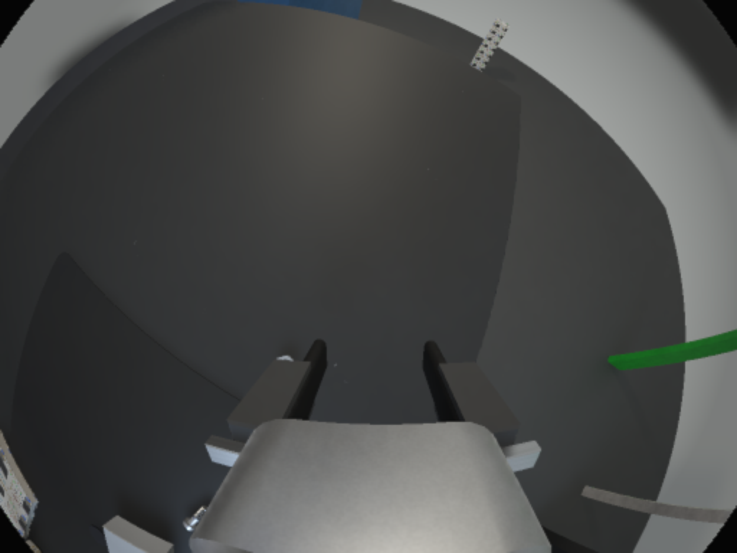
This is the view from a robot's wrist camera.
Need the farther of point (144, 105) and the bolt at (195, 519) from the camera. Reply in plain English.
Of point (144, 105) and the bolt at (195, 519), the more distant from the viewpoint is point (144, 105).
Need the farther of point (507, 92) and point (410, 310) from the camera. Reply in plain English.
Of point (507, 92) and point (410, 310), the more distant from the viewpoint is point (507, 92).
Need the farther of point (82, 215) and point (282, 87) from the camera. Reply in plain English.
Of point (82, 215) and point (282, 87), the more distant from the viewpoint is point (282, 87).
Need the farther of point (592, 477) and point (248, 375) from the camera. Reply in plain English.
Of point (592, 477) and point (248, 375), the more distant from the viewpoint is point (592, 477).
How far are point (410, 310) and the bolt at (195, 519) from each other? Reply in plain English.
The Euclidean distance from point (410, 310) to the bolt at (195, 519) measures 24.2cm.
